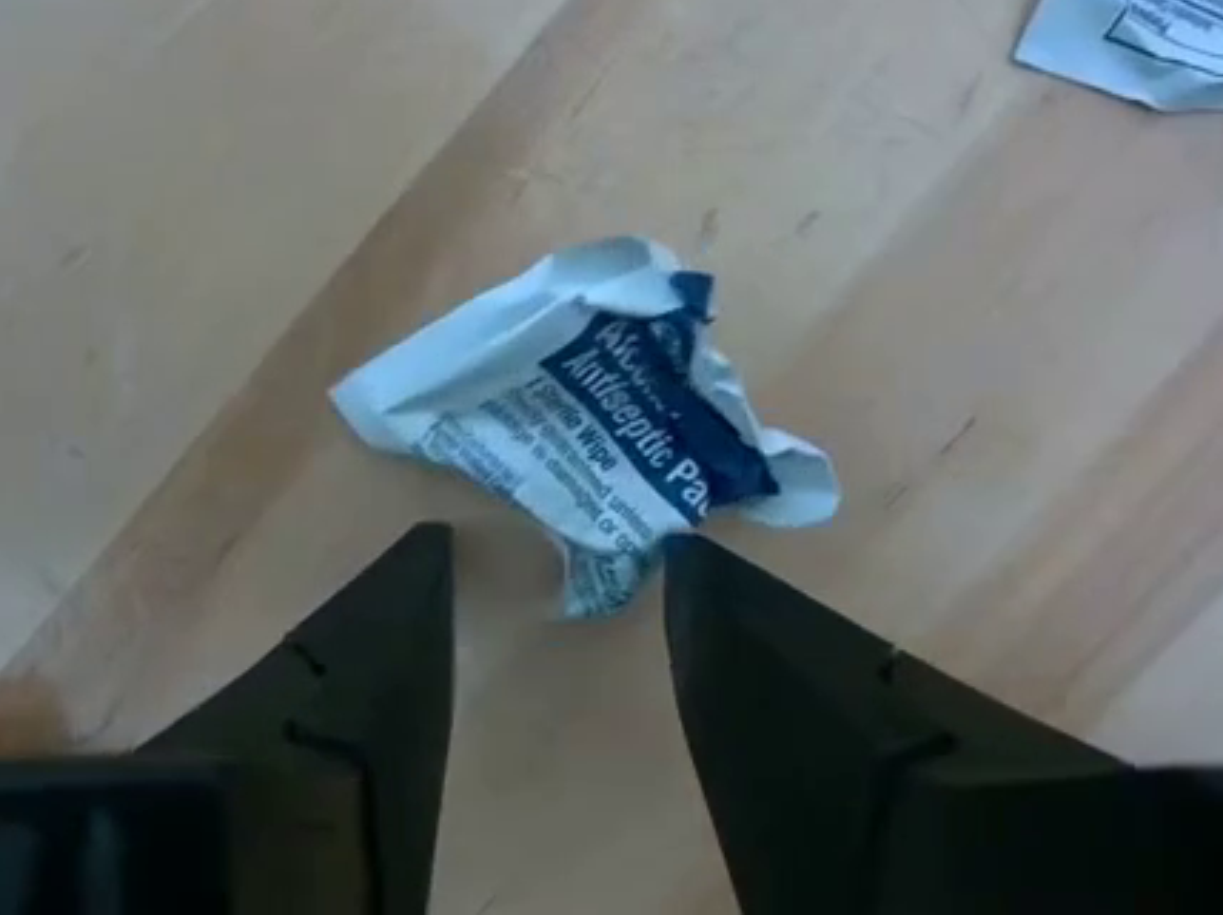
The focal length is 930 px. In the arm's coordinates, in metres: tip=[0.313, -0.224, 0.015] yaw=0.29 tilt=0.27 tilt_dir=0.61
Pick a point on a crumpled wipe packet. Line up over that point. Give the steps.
Crumpled wipe packet: pixel (594, 423)
Where the gripper would land: (558, 561)
Offset right in the picture ≈ 0.002 m
Offset up in the picture ≈ 0.018 m
Picture right, in the arm's axes = (cos(yaw), sin(yaw)) = (cos(0.29), sin(0.29)) = (0.958, 0.286)
Picture up, in the arm's axes = (-sin(yaw), cos(yaw)) = (-0.286, 0.958)
Move = offset right × picture right + offset up × picture up = 0.002 × (0.958, 0.286) + 0.018 × (-0.286, 0.958) = (-0.003, 0.018) m
New position = tip + move = (0.313, -0.224) + (-0.003, 0.018) = (0.310, -0.206) m
Distance to move = √((-0.003)² + 0.018²) = 0.018 m
Already lined up (within 0.02 m)? 0.018 < 0.02, so yes
